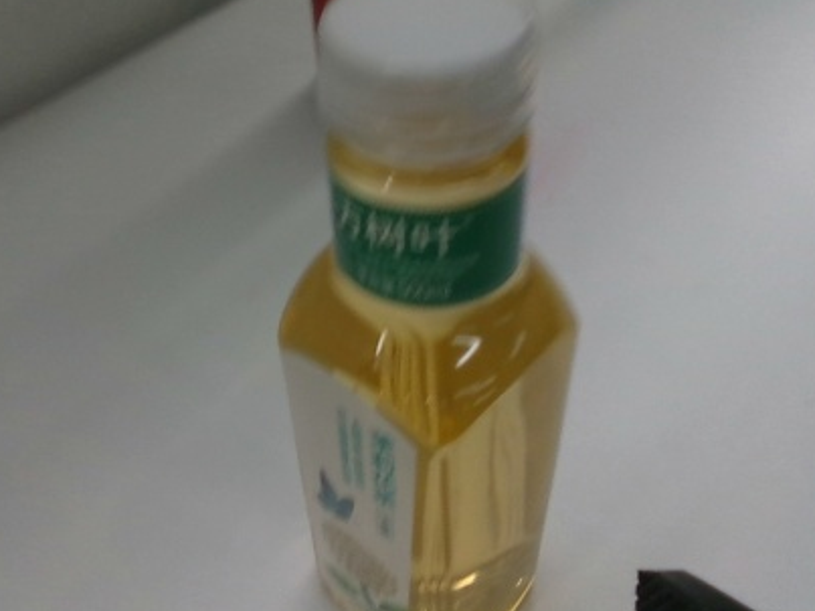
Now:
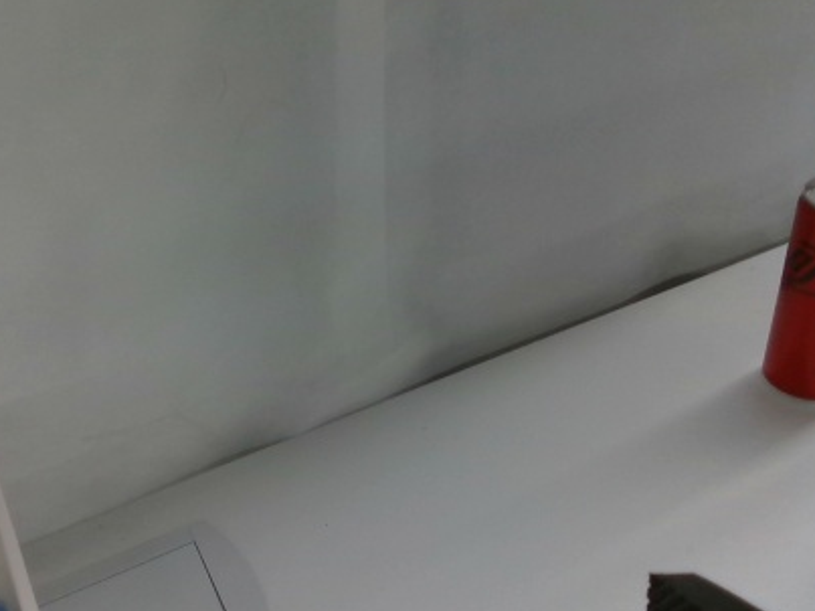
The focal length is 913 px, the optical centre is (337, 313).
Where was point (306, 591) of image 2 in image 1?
out of view
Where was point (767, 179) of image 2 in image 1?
out of view
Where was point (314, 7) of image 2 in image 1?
out of view
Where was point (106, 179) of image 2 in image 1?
out of view
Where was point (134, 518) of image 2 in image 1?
out of view
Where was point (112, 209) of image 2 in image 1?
out of view
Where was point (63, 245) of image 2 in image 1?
out of view
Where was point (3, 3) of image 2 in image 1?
out of view
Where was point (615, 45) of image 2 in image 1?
out of view
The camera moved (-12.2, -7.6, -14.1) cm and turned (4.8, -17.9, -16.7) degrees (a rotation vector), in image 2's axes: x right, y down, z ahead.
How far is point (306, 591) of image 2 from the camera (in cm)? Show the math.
Same point in image 1: out of view, so can't triangulate
Estimated depth ~ 50.7 cm
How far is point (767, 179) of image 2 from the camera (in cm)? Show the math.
Same point in image 1: out of view, so can't triangulate
Estimated depth ~ 74.0 cm
